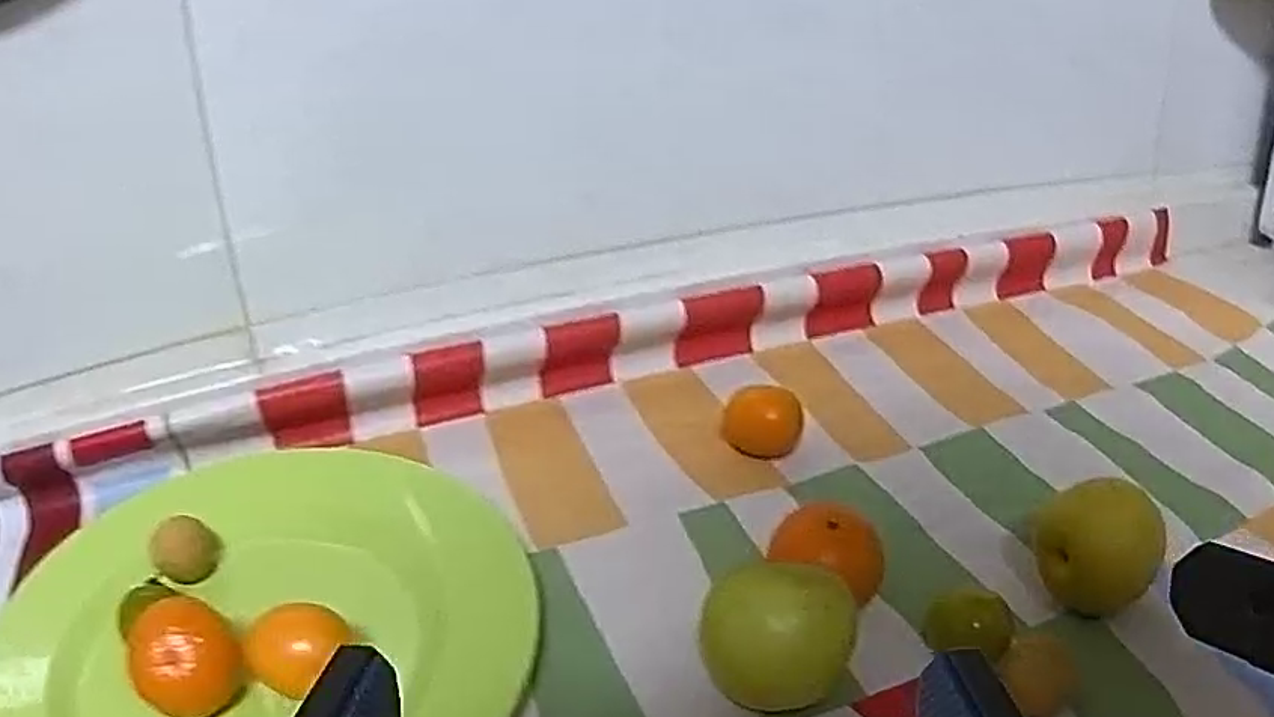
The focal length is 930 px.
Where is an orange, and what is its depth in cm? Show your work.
Pixel: (822, 530)
Endpoints: (782, 519), (883, 570)
Apparent span = √((883 − 782)² + (570 − 519)²) = 113 px
Physical span ≈ 4.0 cm
Depth = focal length × physical span ÷ apparent span = 930 × 4.0 ÷ 113 = 32.9 cm
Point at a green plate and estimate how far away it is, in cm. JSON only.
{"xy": [380, 538], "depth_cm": 35.2}
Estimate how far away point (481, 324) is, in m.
0.439
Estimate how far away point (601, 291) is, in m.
0.459
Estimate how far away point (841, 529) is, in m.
0.314
